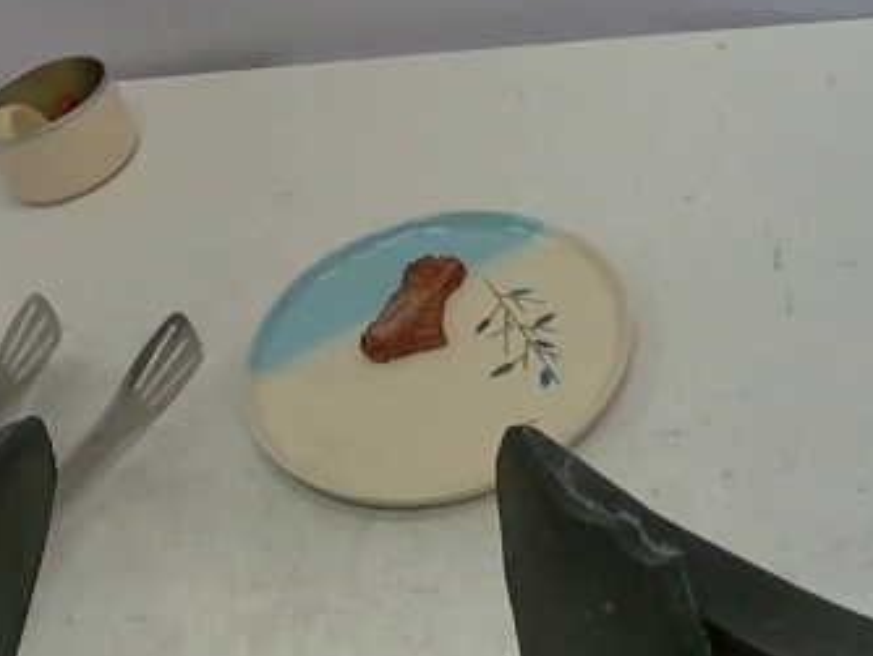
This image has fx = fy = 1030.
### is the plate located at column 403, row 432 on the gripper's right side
Yes.

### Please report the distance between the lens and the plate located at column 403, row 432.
About 51.1 centimeters.

